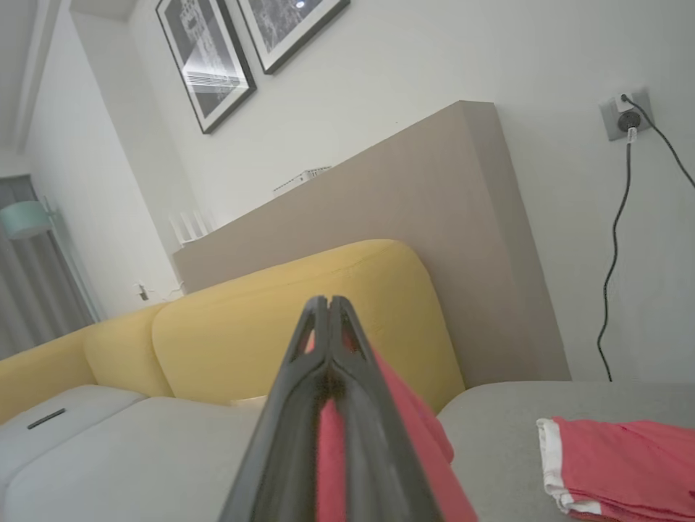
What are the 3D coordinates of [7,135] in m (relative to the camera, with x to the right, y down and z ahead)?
(-2.746, -1.021, 2.634)

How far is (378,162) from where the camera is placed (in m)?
0.91

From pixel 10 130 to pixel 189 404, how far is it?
9.943ft

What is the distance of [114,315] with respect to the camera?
8.387 feet

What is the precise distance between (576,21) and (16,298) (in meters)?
3.80

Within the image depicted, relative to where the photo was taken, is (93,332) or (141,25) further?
(93,332)

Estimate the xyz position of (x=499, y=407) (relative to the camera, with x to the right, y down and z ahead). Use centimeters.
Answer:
(24.6, 23.7, 57.3)

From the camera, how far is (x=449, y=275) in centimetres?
87.9

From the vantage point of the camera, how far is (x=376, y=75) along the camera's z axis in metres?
1.13

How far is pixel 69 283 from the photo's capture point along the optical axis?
295.4 centimetres

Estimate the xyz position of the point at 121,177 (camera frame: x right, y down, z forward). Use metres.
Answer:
(-1.179, -0.438, 1.776)

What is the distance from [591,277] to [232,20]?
1.53m

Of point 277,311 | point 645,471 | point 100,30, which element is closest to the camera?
point 645,471

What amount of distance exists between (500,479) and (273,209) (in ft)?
3.23

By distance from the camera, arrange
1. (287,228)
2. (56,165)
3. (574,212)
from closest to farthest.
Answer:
1. (574,212)
2. (287,228)
3. (56,165)

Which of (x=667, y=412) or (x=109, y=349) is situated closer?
(x=667, y=412)

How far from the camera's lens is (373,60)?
111.5cm

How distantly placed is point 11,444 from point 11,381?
0.91 m

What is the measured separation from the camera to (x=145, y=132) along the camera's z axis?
177.3 cm

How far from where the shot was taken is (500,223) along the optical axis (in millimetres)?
797

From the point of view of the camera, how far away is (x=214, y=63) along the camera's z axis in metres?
1.47

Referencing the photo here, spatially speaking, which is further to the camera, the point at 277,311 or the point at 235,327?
the point at 235,327

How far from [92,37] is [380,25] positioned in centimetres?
153.9
